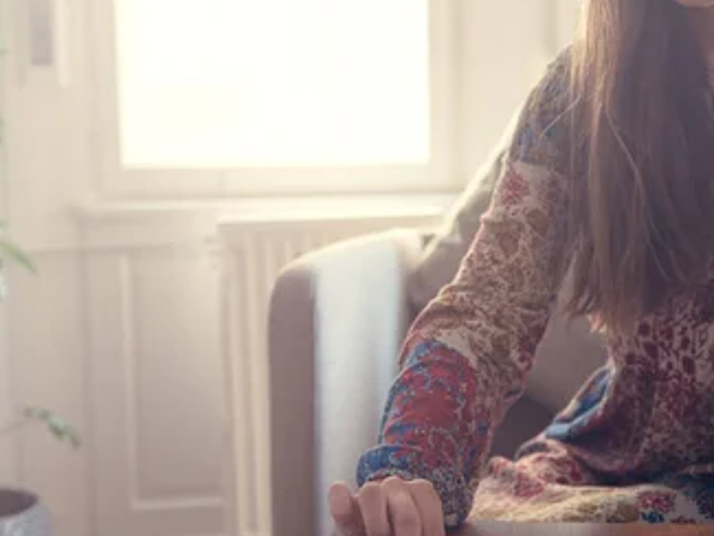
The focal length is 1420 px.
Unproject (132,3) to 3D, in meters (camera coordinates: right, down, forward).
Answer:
(-0.46, -0.54, 2.93)

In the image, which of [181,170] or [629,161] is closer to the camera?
[629,161]

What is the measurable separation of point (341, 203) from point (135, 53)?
525mm

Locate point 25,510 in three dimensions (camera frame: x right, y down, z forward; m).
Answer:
(-0.59, 0.43, 2.49)

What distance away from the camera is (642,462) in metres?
1.41

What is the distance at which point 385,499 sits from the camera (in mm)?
1035

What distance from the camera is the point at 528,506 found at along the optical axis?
1348 mm

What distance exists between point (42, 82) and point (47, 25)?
0.11 metres

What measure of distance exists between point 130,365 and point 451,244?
1.18m

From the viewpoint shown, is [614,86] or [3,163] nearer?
[614,86]

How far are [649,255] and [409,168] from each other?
1678 mm

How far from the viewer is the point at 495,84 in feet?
9.59

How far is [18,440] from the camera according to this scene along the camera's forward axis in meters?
2.92

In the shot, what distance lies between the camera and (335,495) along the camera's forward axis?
104 centimetres

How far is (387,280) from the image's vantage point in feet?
6.24

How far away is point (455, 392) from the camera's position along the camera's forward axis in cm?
120

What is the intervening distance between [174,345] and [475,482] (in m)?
1.83

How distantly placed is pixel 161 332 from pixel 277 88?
56 cm

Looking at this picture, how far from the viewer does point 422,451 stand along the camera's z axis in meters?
1.12

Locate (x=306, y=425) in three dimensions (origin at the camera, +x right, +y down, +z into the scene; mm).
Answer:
(-56, 174, 1573)
